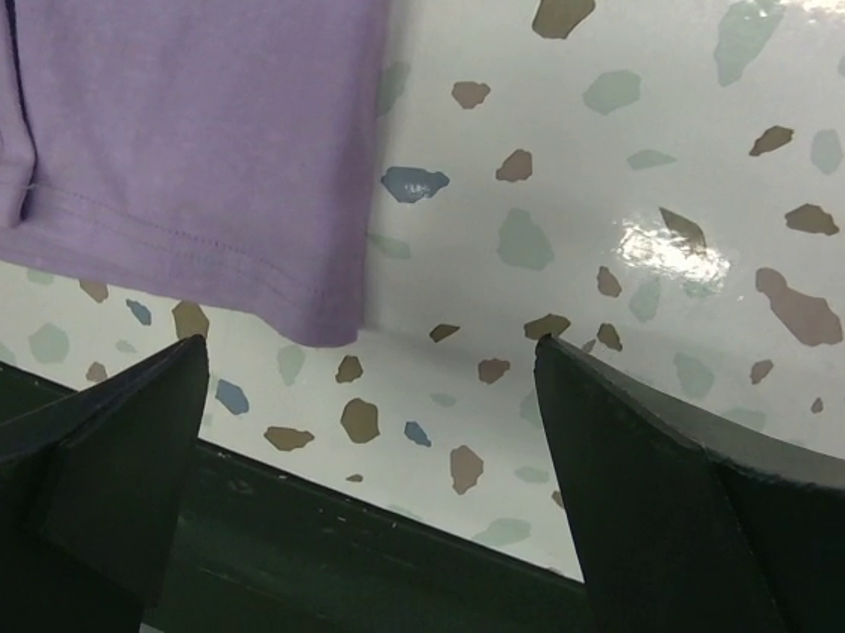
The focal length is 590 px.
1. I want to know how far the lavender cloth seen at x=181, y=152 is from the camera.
The lavender cloth lies at roughly 18.9cm from the camera.
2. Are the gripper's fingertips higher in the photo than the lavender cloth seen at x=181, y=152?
No.
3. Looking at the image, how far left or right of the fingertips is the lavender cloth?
The arm's lateral step to align the jaws with the lavender cloth is 6.1cm left.
